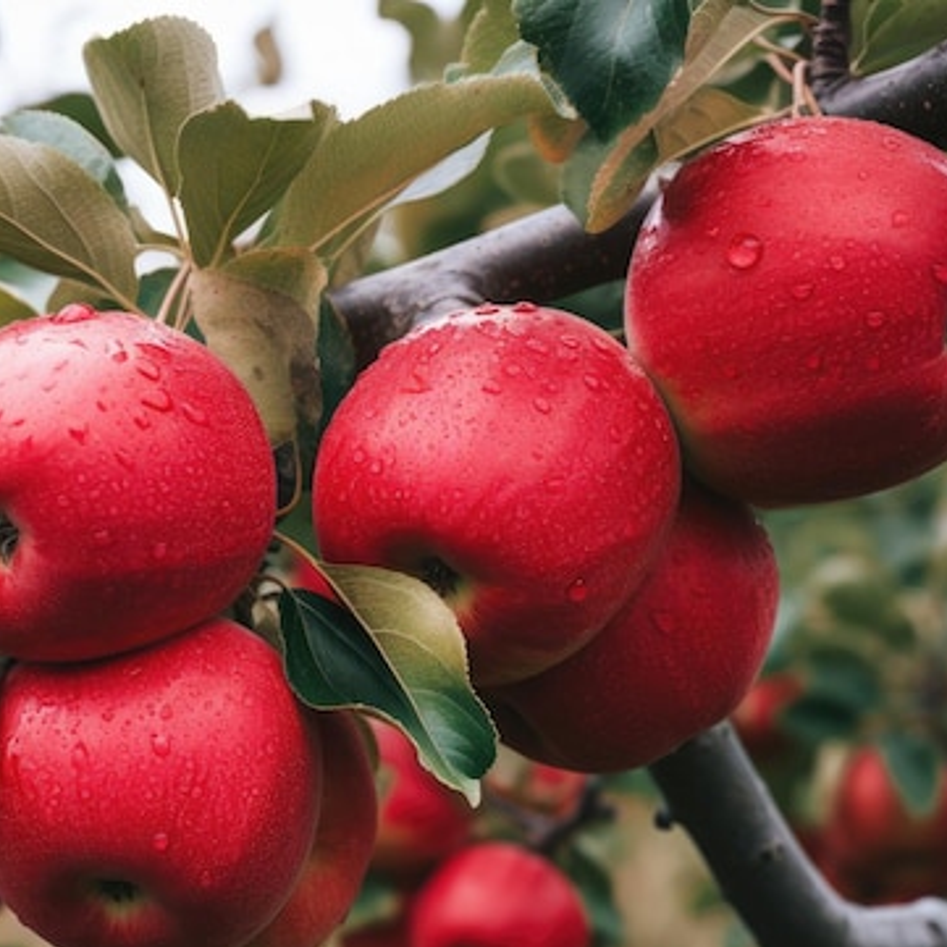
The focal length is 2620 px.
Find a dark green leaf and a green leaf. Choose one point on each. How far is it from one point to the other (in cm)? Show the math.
Dark green leaf: at (24, 205), depth ~ 56.9 cm
Green leaf: at (392, 156), depth ~ 57.0 cm
Gap in the image plane ~ 8.0 cm
Depth gap = 57.0 - 56.9 = 0.1 cm
Distance = sqrt(gap in the image plane**2 + depth gap**2) = sqrt(8.0**2 + 0.1**2) = 8.0 cm
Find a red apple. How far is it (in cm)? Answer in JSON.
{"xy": [80, 486], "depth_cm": 52.7}
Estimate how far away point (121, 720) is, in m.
0.532
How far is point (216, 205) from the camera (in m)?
0.568
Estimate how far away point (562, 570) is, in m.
0.532
